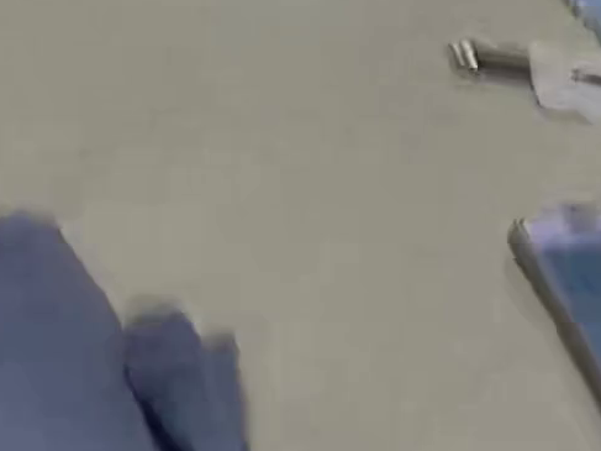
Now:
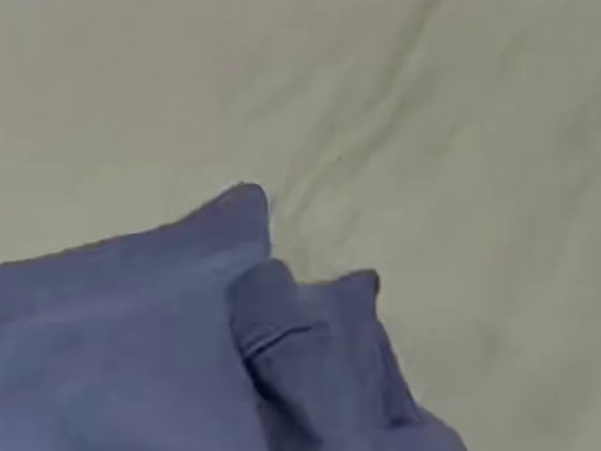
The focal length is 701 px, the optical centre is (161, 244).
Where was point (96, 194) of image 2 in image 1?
out of view
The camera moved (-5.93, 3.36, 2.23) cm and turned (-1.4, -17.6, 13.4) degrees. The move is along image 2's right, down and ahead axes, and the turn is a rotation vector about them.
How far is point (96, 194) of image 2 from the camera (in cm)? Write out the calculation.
Same point in image 1: out of view, so can't triangulate
Estimated depth ≈ 34.4 cm
